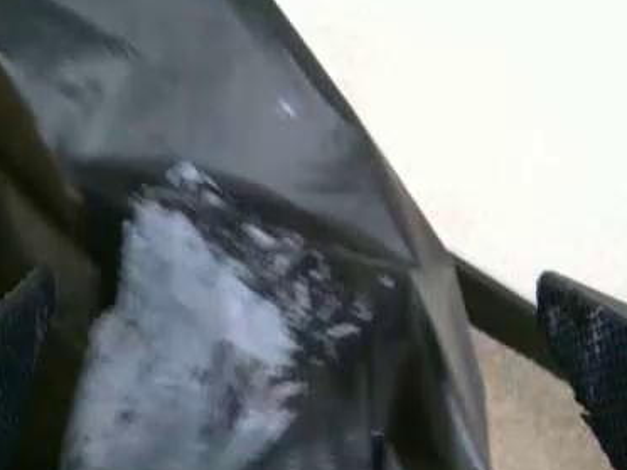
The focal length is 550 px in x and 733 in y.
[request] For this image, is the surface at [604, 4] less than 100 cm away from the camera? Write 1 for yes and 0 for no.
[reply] 1
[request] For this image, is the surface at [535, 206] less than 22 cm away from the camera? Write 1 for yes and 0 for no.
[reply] 0
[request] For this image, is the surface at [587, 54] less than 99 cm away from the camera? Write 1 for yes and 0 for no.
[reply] 1
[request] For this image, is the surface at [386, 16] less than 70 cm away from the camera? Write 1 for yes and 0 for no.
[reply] 1
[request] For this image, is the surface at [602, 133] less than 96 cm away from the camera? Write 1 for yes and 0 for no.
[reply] 1
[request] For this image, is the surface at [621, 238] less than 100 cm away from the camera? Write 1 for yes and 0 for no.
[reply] 1
